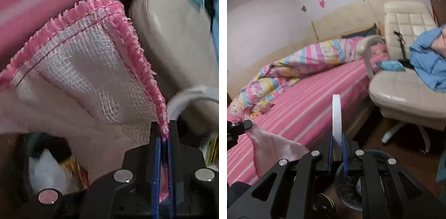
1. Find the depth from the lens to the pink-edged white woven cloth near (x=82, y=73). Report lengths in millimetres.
102
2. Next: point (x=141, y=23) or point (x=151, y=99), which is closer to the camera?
point (x=151, y=99)
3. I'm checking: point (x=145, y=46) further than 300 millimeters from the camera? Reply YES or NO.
YES
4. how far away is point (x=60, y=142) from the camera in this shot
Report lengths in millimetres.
644
